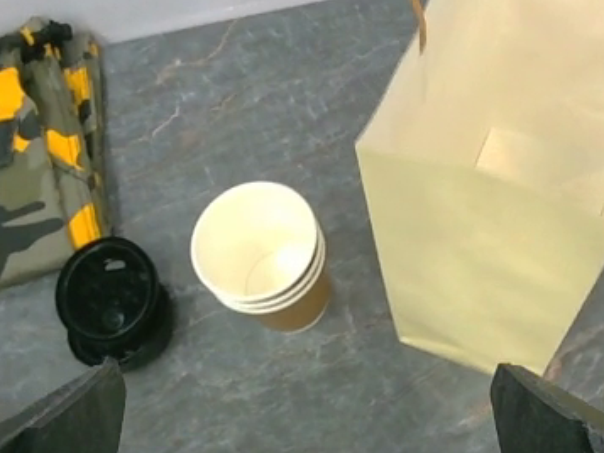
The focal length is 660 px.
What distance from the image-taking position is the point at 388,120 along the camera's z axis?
288 mm

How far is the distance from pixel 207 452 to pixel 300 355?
10.6cm

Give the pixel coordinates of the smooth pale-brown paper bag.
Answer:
[521, 183]

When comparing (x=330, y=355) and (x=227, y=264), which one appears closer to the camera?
(x=227, y=264)

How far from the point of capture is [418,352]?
51.0 cm

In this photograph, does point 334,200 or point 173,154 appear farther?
point 173,154

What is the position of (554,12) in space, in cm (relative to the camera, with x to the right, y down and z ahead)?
(16.5, -13.9, 44.1)

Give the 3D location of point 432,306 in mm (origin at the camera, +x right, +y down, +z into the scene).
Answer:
(80, 50, 403)

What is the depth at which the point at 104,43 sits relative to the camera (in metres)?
0.738

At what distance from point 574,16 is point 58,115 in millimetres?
463

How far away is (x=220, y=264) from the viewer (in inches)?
17.76

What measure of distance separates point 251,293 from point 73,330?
0.180m

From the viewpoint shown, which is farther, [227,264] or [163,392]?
[163,392]

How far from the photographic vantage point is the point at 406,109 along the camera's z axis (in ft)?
1.008

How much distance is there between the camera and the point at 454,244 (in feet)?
1.048

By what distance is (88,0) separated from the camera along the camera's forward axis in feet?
2.292

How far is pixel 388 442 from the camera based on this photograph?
0.484 meters

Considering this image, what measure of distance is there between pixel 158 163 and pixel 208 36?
0.507 ft
